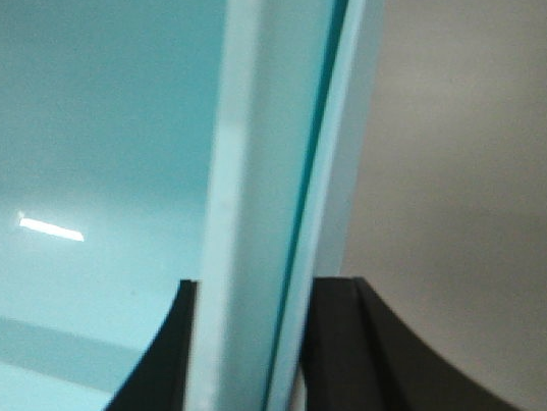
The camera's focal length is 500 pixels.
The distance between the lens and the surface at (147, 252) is 21.7 cm.
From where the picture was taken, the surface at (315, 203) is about 10.8 cm away.
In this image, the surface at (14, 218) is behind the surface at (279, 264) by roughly 11.9 cm.
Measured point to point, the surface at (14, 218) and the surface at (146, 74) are 8.4 cm apart.
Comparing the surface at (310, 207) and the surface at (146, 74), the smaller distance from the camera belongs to the surface at (310, 207).
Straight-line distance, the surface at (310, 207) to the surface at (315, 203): 0.2 cm.
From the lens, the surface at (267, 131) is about 8.1 cm away.
